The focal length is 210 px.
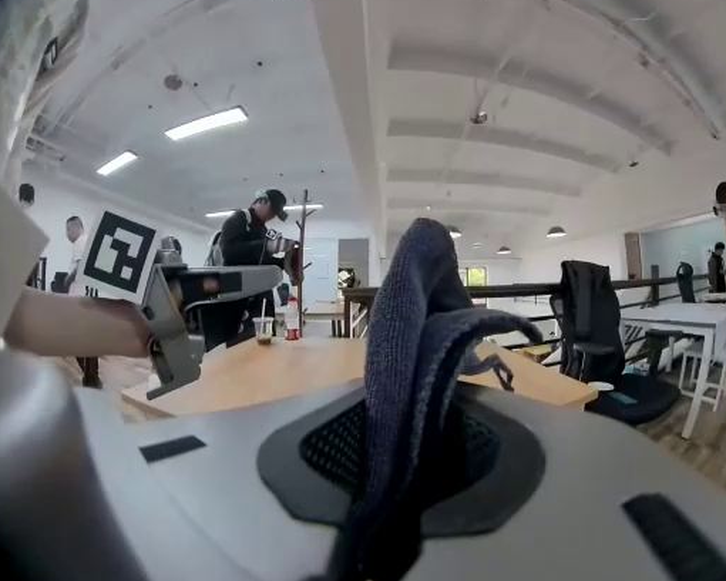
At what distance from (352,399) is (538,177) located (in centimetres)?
586.7

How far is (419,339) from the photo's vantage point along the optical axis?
0.082m

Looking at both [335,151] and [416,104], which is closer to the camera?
[416,104]

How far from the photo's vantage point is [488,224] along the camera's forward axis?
5580 millimetres

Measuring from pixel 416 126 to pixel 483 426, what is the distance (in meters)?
4.006

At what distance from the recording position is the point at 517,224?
5.220 m

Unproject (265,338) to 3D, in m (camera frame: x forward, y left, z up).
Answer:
(0.977, 0.451, -0.221)

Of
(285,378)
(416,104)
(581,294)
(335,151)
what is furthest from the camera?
(335,151)

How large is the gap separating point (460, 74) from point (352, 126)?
1.750 meters

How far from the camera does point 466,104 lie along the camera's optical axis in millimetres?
2213

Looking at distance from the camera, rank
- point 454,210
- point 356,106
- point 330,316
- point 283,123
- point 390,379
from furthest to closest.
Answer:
point 454,210 → point 283,123 → point 330,316 → point 356,106 → point 390,379

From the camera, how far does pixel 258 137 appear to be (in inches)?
124.22

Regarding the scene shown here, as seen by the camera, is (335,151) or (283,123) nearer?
(283,123)

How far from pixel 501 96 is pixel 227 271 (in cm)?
355.1

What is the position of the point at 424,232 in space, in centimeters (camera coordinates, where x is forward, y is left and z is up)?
(8.9, -2.7, 2.5)

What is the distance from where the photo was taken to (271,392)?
1.721ft

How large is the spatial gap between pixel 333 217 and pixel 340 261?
1.212 metres

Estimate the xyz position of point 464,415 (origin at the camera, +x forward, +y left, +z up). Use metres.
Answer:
(0.070, -0.037, -0.048)

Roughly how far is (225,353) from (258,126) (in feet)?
12.351

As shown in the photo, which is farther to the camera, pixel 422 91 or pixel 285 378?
pixel 422 91

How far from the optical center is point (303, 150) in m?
3.637

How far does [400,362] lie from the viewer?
78mm

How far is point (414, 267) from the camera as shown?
8.5cm
